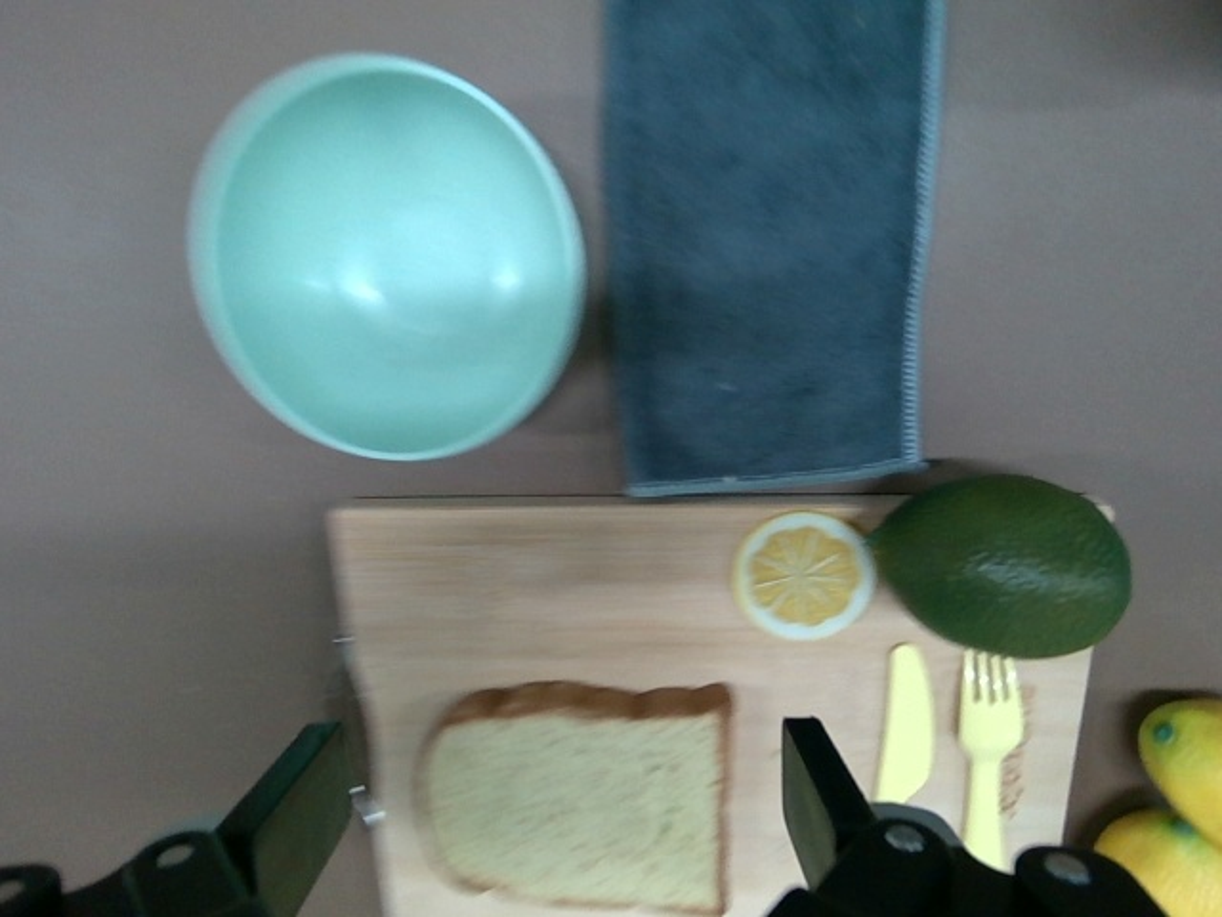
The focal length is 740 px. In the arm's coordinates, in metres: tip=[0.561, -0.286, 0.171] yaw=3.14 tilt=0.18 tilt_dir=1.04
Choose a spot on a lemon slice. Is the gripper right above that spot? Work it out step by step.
Lemon slice: pixel (804, 568)
Where the gripper would land: (618, 504)
Error right in the image: about 0.079 m
Error up in the image: about -0.026 m
Image right, in the arm's axes = (cos(yaw), sin(yaw)) = (cos(3.14), sin(3.14)) = (-1.000, 0.002)
Image up, in the arm's axes = (-sin(yaw), cos(yaw)) = (-0.002, -1.000)
Move = error right * image right + error up * image up = 0.079 * (-1.000, 0.002) + (-0.026) * (-0.002, -1.000) = (-0.079, 0.026) m
New position = tip + move = (0.561, -0.286) + (-0.079, 0.026) = (0.482, -0.260) m
Length of the move = sqrt((-0.079)^2 + 0.026^2) = 0.083 m
Lined up (within 0.02 m)? 0.083 >= 0.02, so no
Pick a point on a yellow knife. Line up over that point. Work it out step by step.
Yellow knife: pixel (905, 765)
Where the gripper would land: (618, 504)
Error right in the image: about 0.130 m
Error up in the image: about -0.123 m
Image right, in the arm's axes = (cos(yaw), sin(yaw)) = (cos(3.14), sin(3.14)) = (-1.000, 0.002)
Image up, in the arm's axes = (-sin(yaw), cos(yaw)) = (-0.002, -1.000)
Move = error right * image right + error up * image up = 0.130 * (-1.000, 0.002) + (-0.123) * (-0.002, -1.000) = (-0.130, 0.123) m
New position = tip + move = (0.561, -0.286) + (-0.130, 0.123) = (0.431, -0.163) m
Length of the move = sqrt((-0.130)^2 + 0.123^2) = 0.179 m
Lined up already (within 0.02 m)? 0.179 >= 0.02, so no
